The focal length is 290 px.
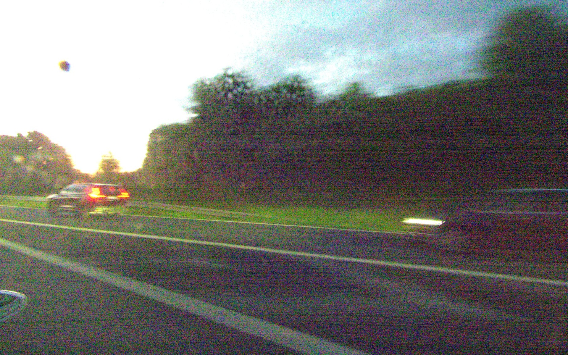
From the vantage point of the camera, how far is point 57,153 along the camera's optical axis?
2429 inches

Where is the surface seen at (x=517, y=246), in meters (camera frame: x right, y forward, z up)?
(4.90, 6.10, -1.29)

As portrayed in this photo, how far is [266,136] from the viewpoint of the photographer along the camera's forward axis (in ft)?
66.6

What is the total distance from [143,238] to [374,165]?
40.6 feet

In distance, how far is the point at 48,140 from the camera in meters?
62.7

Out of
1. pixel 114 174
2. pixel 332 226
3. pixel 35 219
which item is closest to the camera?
pixel 332 226

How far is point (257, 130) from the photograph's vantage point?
20.8m

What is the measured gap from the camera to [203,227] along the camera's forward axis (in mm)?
10931

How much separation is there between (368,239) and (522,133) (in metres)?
10.8

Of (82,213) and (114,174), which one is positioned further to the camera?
(114,174)

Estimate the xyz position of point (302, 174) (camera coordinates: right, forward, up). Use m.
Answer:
(1.23, 19.44, 0.53)

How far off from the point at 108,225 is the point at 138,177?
57.2ft

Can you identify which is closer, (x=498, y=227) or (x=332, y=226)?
(x=498, y=227)

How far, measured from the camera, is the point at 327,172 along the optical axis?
58.2ft

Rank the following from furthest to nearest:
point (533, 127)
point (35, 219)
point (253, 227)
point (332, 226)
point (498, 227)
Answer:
point (533, 127) > point (35, 219) > point (332, 226) > point (253, 227) > point (498, 227)

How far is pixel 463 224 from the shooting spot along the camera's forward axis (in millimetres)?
6550

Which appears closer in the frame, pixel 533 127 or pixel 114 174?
pixel 533 127

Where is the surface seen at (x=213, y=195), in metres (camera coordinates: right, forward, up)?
(-4.73, 19.27, -0.83)

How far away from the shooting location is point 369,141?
16.8 m

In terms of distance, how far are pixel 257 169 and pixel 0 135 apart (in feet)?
263

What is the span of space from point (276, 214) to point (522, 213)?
8.94 meters

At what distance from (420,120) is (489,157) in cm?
363

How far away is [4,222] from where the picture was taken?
38.9ft
